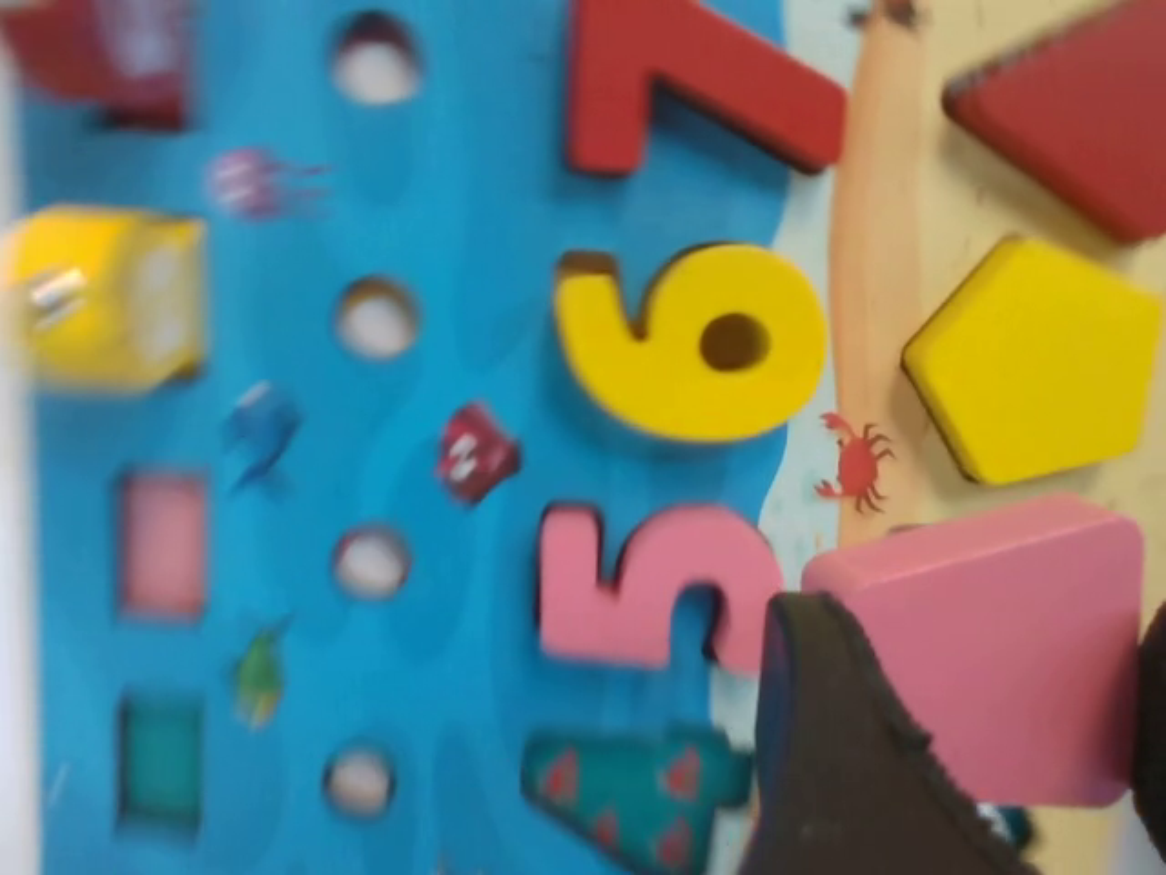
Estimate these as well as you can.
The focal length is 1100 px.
The real-world width of the yellow pentagon near [1032, 358] is close to 35 mm.
